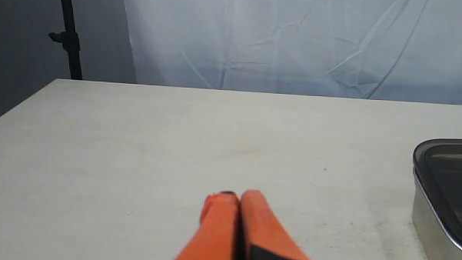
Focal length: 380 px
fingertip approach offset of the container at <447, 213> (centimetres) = 17.2
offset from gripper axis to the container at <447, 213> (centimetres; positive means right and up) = +17.6, -11.4
